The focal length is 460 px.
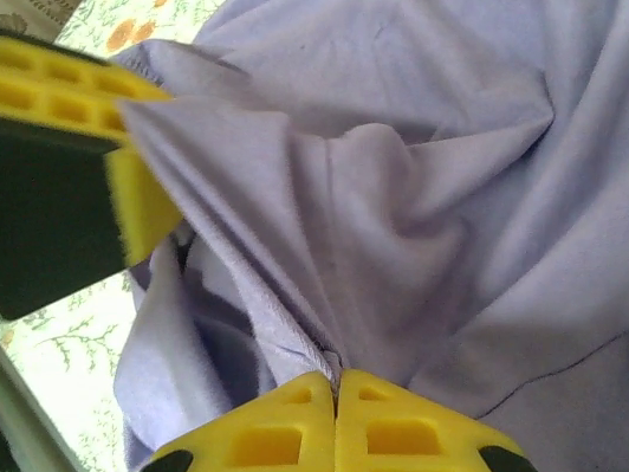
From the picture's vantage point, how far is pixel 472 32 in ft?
0.612

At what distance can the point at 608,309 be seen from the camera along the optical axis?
0.130 metres

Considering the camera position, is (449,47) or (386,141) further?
(449,47)

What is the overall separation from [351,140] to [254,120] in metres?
0.031

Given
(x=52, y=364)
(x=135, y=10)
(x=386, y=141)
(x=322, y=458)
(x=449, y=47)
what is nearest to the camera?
(x=322, y=458)

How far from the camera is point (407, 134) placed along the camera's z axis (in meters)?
0.202

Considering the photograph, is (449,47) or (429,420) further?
(449,47)

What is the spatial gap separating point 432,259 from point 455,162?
0.117 ft

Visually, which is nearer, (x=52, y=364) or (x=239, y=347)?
(x=239, y=347)

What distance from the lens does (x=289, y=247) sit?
10.9 cm

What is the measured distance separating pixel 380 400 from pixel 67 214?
0.078m

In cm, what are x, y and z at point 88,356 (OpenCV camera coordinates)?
(-13.8, 7.3, 28.6)

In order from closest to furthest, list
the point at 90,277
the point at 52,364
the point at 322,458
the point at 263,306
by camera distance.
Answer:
the point at 322,458, the point at 263,306, the point at 90,277, the point at 52,364

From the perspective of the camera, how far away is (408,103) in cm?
20.4

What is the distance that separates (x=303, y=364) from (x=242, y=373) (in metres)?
0.071

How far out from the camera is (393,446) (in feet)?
0.241

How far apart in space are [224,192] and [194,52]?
206 millimetres

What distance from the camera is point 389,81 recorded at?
0.691ft

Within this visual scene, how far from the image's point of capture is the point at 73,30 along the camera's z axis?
20.10 inches

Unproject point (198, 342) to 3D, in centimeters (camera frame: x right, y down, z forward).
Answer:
(-3.9, 3.5, 15.7)

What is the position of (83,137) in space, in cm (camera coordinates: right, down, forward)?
(-5.0, -2.1, 10.0)

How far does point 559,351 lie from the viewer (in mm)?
134
